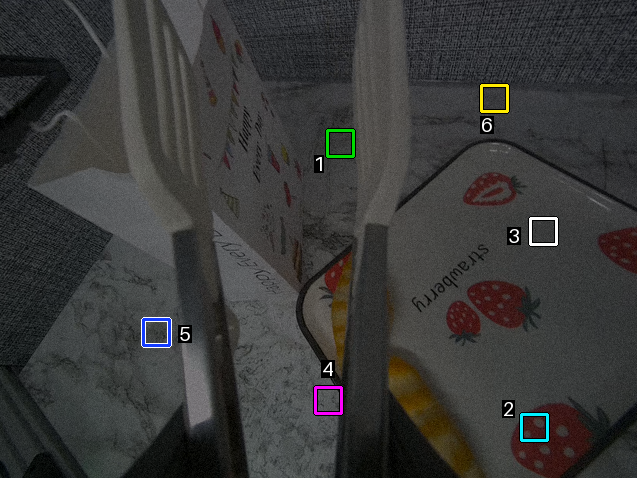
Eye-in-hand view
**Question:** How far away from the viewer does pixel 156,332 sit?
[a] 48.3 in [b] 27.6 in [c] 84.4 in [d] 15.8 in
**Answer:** [d] 15.8 in

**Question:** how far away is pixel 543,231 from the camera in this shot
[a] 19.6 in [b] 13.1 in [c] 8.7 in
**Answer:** [b] 13.1 in

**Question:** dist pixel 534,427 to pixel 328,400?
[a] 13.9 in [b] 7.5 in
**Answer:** [b] 7.5 in

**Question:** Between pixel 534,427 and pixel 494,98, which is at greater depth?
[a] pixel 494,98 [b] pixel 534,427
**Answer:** [a] pixel 494,98

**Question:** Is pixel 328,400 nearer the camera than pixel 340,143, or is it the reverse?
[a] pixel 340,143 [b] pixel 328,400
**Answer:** [b] pixel 328,400

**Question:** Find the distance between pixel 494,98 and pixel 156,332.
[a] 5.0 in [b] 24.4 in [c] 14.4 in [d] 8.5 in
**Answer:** [b] 24.4 in

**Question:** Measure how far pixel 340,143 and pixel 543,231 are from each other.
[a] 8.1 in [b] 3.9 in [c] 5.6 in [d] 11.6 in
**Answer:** [d] 11.6 in

